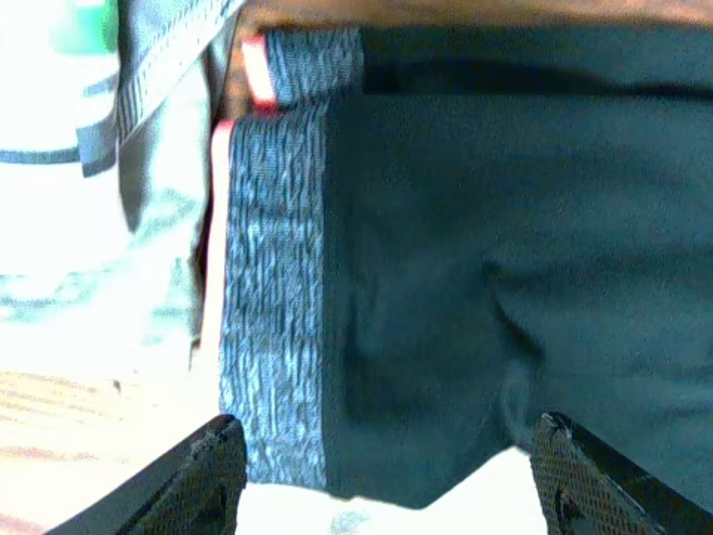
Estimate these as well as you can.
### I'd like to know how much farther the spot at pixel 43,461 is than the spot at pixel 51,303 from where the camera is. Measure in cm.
5.8 centimeters

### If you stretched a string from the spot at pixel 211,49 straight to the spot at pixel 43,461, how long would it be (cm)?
22.0 centimeters

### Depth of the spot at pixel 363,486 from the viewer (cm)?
18.4 centimeters

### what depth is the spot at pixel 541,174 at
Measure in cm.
19.6 centimeters

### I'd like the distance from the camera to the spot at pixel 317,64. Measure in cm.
18.9 centimeters

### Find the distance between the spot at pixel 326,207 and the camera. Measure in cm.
17.0 centimeters

